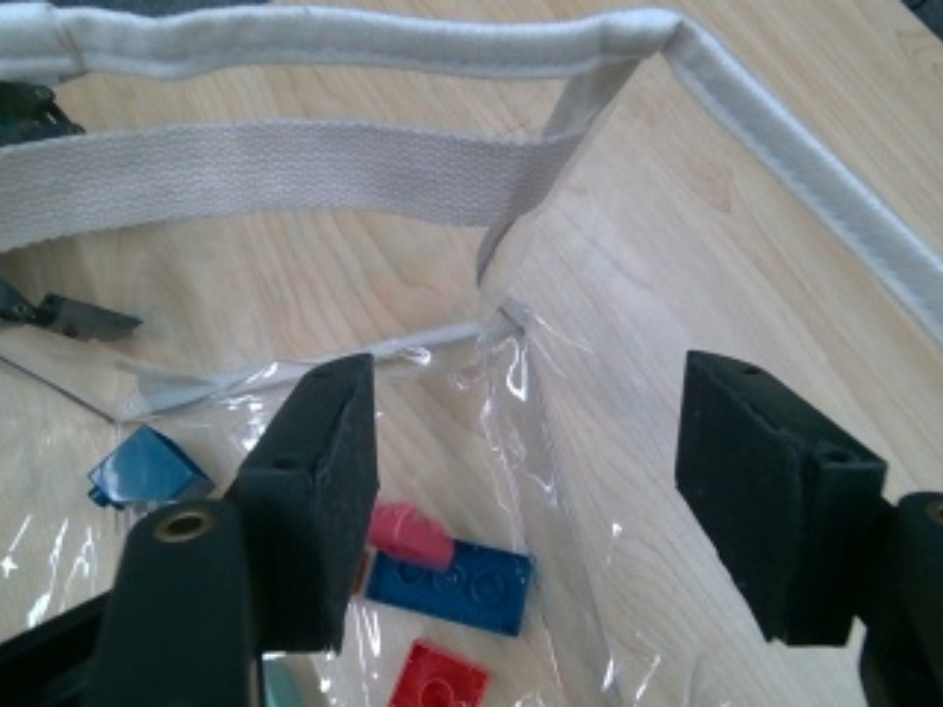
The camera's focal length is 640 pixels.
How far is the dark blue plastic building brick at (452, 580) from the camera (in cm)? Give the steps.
Physical size ~ 6.3 cm
Opposite edges: (376, 561), (525, 598)
Size in the image = sqrt((525 - 376)**2 + (598 - 561)**2) = 154 px
Distance from the camera = focal length * physical size / size in the image = 640 * 6.3 / 154 = 26.2 cm
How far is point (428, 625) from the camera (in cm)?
26.5
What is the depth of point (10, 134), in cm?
27.8
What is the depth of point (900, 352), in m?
0.31
